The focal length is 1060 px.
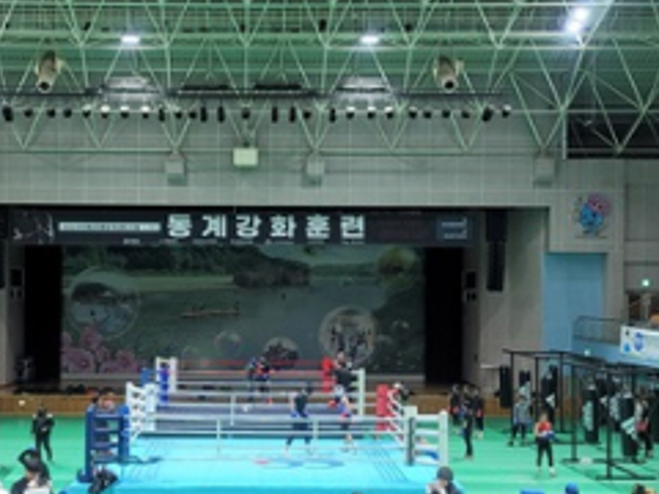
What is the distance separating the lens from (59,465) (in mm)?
25267

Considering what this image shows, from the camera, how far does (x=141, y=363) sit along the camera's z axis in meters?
43.1

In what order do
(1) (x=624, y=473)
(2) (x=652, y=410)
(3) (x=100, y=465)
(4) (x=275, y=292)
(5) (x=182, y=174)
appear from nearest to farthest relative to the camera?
1. (3) (x=100, y=465)
2. (1) (x=624, y=473)
3. (2) (x=652, y=410)
4. (5) (x=182, y=174)
5. (4) (x=275, y=292)

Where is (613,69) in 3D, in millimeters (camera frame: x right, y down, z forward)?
(9263, -5787, 36573)

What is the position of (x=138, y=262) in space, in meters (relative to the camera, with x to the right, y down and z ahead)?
(-7.87, 0.62, 43.11)

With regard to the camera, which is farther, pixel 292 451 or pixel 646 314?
pixel 646 314

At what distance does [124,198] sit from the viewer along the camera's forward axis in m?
36.7

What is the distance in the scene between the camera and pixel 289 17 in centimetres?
3299

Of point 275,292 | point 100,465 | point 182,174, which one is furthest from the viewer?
point 275,292

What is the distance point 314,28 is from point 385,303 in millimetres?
14729

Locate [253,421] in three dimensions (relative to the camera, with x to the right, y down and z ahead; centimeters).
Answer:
(-210, 482, 2902)

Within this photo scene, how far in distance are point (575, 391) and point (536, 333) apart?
159 inches

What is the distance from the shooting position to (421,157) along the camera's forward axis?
3772 cm

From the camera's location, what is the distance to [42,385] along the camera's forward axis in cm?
4070

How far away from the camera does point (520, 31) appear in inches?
1260

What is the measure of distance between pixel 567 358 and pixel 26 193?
1875 centimetres

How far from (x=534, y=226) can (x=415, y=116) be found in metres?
6.26

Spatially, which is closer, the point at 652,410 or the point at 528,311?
the point at 652,410

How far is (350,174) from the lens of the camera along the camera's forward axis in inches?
1476

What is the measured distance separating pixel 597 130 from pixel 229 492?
24.8 meters

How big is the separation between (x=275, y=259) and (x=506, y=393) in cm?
1110

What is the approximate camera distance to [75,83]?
36.0 metres

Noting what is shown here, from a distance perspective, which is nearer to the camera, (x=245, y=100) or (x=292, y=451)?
(x=292, y=451)
